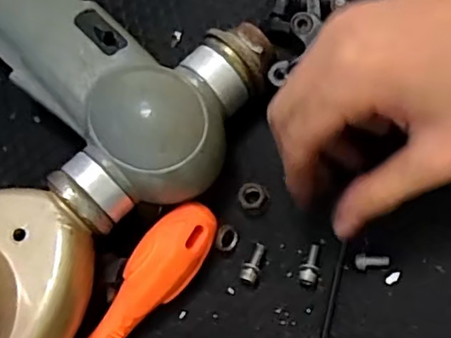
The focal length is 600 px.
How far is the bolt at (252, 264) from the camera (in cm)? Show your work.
Edge pixels: (259, 242), (246, 285)
Actual span ≈ 2.4 cm
Apparent span = √((259 − 246)² + (285 − 242)²) = 45 px
Distance = focal length × actual span ÷ apparent span = 600 × 2.4 ÷ 45 = 32.0 cm
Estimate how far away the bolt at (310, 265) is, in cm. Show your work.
Edge pixels: (312, 244), (311, 288)
Actual span ≈ 2.4 cm
Apparent span = √((312 − 311)² + (288 − 244)²) = 44 px
Distance = focal length × actual span ÷ apparent span = 600 × 2.4 ÷ 44 = 32.7 cm
